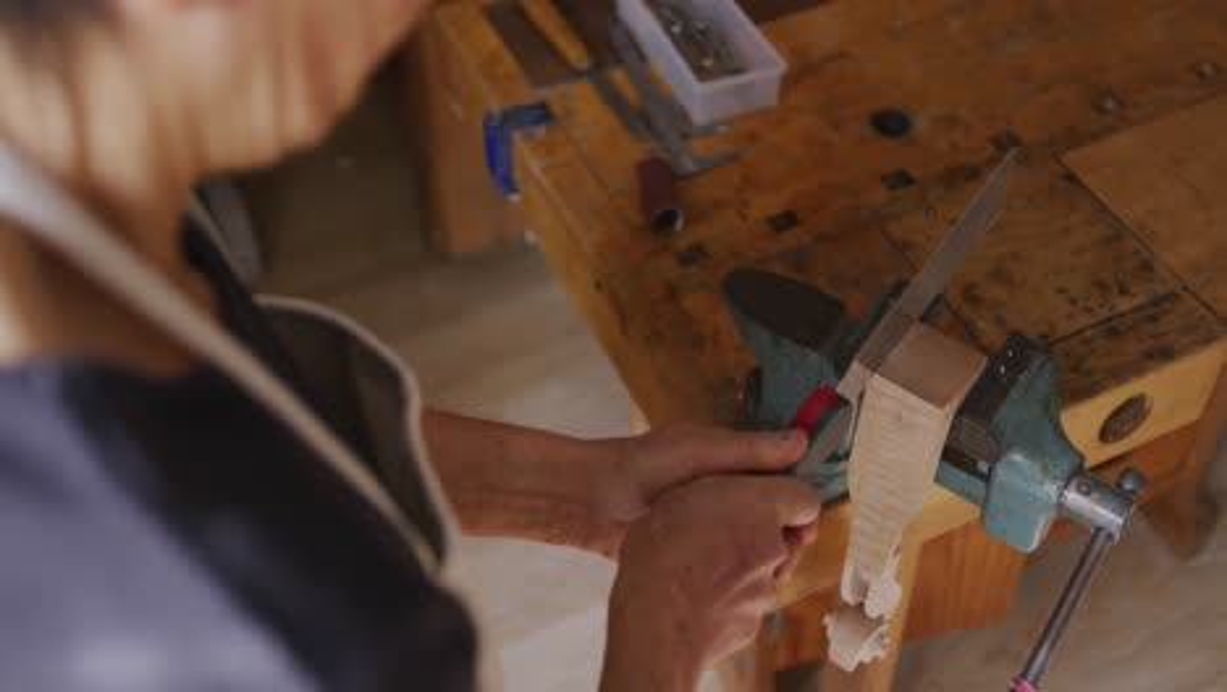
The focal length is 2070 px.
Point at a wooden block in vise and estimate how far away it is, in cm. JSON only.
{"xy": [895, 478], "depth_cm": 117.3}
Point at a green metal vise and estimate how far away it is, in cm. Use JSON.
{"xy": [981, 433], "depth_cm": 118.8}
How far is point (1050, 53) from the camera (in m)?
1.544
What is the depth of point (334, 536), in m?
0.881
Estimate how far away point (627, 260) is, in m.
1.411
